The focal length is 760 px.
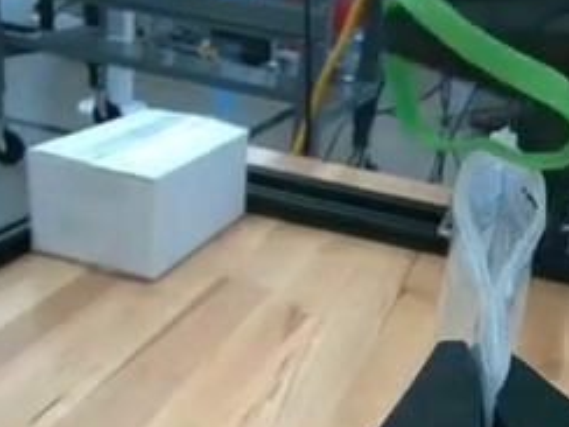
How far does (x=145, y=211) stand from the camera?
0.550m

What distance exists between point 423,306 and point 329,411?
154 mm

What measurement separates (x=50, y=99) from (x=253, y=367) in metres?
3.227

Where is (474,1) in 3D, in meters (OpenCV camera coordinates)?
(0.046, -0.051, 0.179)

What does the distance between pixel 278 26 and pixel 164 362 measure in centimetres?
192.2

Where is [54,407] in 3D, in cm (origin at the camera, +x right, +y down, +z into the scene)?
(-12.2, 10.6, 42.9)

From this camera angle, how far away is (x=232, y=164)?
2.141 ft

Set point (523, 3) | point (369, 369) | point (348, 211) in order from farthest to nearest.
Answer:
point (348, 211)
point (369, 369)
point (523, 3)

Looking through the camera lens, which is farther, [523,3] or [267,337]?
[267,337]

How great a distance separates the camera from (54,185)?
0.572 metres

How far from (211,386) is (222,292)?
117mm

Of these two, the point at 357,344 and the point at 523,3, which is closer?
the point at 523,3

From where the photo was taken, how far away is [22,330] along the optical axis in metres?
0.501

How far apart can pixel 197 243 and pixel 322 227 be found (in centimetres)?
12.2

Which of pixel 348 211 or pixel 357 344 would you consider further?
pixel 348 211

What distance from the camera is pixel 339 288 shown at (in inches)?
22.89

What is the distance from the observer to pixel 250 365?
47.7cm

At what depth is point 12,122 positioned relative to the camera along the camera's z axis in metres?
3.156

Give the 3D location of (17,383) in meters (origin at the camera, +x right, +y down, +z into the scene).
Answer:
(-0.148, 0.096, 0.448)

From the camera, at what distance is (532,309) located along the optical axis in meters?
0.568

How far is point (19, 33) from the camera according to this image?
2975 mm

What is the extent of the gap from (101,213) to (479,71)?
42.5cm

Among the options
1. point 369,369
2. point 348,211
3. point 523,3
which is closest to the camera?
point 523,3
